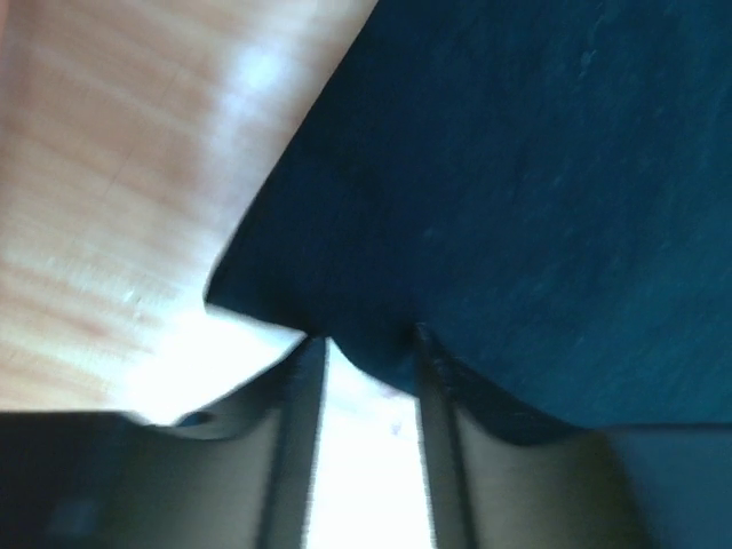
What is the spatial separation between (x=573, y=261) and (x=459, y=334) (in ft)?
0.153

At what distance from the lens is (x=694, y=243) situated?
15.7cm

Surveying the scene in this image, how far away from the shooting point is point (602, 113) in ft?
0.430

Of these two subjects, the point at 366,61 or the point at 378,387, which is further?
the point at 378,387

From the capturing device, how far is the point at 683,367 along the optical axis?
18.6 centimetres

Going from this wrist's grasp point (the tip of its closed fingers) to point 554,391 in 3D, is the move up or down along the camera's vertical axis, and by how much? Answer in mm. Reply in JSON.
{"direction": "down", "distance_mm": 26}

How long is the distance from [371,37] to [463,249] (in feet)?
0.221

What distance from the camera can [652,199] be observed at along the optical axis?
147 millimetres

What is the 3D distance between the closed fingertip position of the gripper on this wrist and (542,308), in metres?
0.064

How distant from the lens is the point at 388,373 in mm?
162

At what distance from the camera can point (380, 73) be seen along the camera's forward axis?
0.117 meters

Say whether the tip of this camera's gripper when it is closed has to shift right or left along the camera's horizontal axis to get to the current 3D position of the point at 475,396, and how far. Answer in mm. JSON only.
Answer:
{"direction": "right", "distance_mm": 21}

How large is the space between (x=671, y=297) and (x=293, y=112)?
0.151 metres

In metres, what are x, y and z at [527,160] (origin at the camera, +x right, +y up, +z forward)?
(0.046, 0.035, 0.134)

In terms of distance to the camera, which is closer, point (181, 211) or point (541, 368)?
point (181, 211)

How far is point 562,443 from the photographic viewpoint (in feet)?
0.135

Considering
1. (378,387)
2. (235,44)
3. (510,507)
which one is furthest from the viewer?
(378,387)

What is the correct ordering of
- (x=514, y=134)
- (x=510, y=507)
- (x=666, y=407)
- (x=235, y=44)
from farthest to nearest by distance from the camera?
1. (x=666, y=407)
2. (x=514, y=134)
3. (x=235, y=44)
4. (x=510, y=507)

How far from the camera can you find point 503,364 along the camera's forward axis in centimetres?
17.0

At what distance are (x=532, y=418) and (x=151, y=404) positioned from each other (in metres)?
0.131

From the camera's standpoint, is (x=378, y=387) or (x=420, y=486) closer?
(x=378, y=387)

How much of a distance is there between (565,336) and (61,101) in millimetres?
174

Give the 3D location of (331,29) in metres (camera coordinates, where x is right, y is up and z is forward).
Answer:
(-0.011, 0.062, 0.111)

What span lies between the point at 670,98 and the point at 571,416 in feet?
0.417

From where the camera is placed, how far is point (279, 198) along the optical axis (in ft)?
0.414

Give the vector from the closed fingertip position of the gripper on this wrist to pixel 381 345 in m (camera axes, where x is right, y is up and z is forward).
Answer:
(0.004, -0.003, 0.006)

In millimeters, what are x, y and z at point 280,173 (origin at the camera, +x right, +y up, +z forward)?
(-26, 29, 124)
